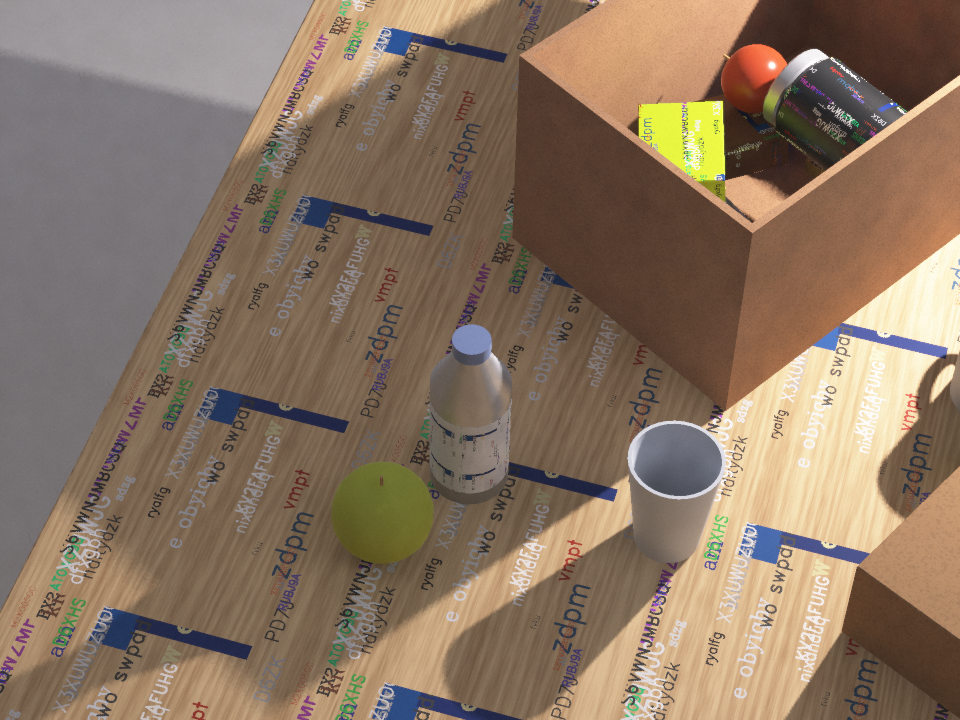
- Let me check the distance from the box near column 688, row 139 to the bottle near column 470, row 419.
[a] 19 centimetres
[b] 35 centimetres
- b
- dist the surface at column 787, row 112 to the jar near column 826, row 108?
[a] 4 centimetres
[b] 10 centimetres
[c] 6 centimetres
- a
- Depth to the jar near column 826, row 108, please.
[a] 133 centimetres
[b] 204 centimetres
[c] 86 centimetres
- b
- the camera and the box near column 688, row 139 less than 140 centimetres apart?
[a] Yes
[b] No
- b
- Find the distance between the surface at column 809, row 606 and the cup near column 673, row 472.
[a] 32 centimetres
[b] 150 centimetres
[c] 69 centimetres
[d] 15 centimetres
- d
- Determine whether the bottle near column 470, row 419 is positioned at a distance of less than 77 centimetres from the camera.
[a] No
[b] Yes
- a
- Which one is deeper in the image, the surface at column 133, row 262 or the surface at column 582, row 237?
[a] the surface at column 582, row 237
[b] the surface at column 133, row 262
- b
